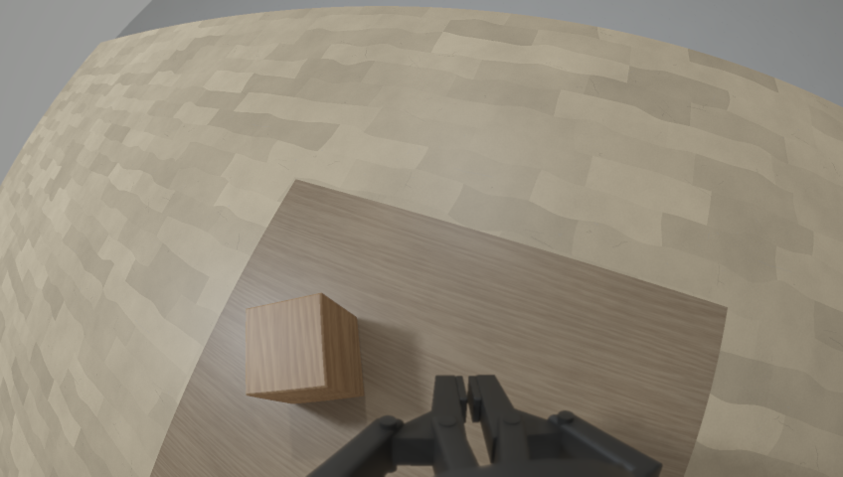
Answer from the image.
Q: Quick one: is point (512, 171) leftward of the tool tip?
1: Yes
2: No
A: 2: No
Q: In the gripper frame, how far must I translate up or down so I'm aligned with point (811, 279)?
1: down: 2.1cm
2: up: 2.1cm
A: 2: up: 2.1cm
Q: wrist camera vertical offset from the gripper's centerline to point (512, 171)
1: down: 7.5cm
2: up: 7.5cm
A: 2: up: 7.5cm
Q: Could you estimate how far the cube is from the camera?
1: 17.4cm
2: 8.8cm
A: 1: 17.4cm
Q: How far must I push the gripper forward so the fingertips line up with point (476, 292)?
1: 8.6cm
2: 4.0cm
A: 1: 8.6cm
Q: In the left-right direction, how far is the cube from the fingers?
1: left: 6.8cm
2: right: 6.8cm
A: 1: left: 6.8cm
